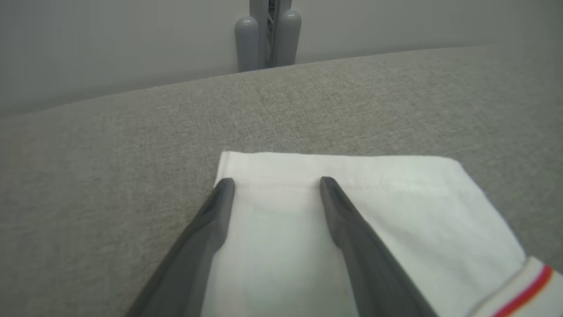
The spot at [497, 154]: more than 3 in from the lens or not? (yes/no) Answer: yes
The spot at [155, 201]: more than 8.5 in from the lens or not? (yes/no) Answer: no
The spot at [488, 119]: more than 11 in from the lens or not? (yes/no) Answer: no
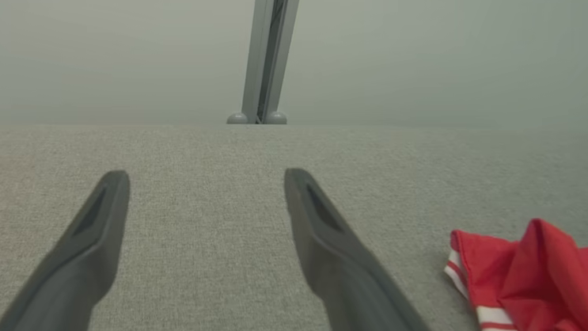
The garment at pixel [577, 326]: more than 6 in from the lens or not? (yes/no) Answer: yes
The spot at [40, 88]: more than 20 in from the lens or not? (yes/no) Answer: yes
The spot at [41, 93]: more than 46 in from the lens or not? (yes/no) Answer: no
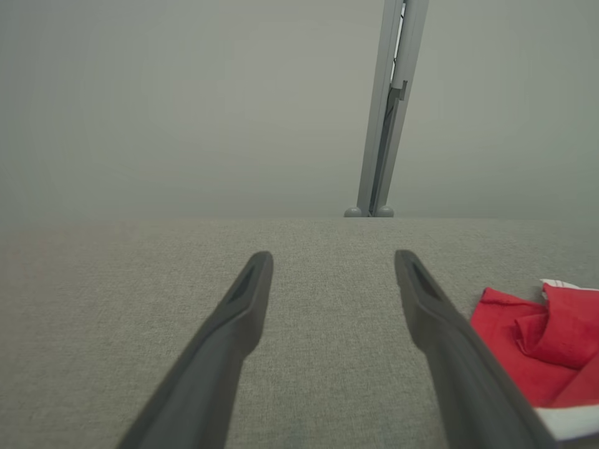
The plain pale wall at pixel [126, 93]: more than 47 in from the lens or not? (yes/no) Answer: no
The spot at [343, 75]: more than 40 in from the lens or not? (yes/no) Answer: no
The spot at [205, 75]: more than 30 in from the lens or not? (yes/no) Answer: no
